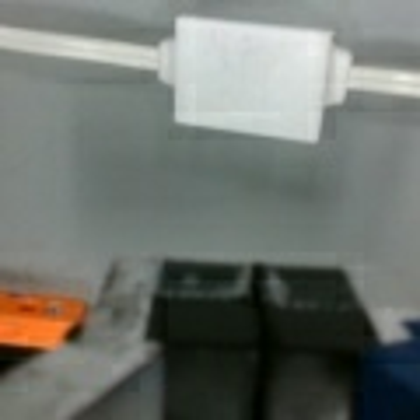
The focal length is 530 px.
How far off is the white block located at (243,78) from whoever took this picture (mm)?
It's 149mm away.
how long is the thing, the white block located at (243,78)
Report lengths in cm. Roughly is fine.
4cm, roughly.
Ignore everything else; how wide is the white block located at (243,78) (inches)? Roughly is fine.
1in or so.
